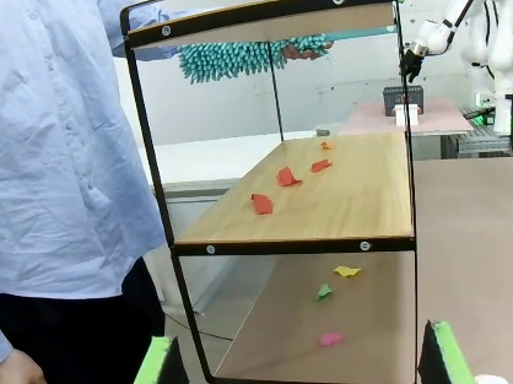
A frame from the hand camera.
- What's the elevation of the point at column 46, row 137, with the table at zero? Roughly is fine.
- 10 in
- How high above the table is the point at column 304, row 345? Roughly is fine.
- 0 in
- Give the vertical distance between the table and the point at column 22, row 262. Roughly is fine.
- 4 in
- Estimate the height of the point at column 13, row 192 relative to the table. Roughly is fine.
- 8 in
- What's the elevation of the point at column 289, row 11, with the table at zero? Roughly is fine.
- 13 in
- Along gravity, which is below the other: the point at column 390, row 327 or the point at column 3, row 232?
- the point at column 390, row 327
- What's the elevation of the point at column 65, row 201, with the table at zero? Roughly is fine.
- 6 in
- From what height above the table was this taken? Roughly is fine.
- 12 in
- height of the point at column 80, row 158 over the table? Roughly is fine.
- 8 in
